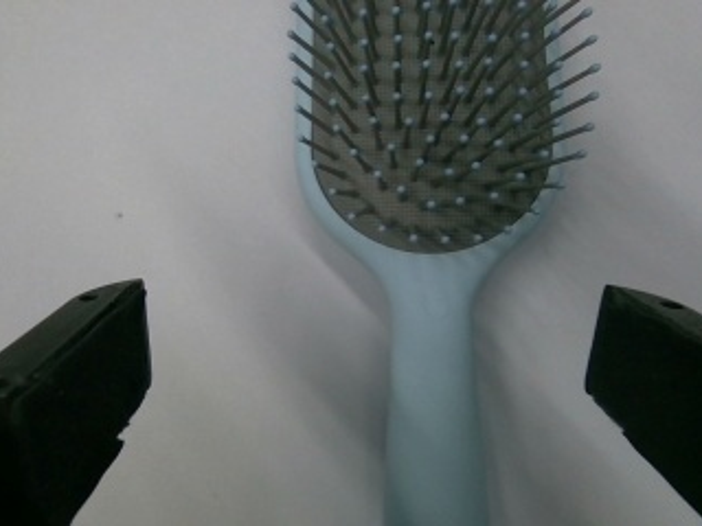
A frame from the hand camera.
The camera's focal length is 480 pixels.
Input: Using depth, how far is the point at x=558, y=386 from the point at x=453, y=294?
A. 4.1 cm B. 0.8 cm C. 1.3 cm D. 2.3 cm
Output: A
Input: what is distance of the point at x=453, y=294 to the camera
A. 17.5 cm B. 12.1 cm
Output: B
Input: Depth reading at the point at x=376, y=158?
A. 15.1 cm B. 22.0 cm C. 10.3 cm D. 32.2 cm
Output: C
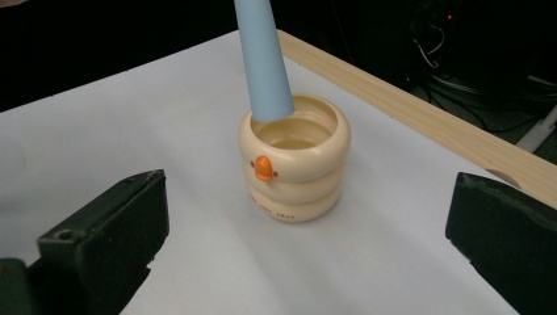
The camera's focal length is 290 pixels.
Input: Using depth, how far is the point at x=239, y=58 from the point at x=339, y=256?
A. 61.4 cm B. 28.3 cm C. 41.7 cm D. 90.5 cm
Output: C
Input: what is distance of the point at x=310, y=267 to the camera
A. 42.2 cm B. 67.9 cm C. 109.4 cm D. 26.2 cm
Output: D
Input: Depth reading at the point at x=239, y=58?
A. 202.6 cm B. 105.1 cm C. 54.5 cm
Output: C
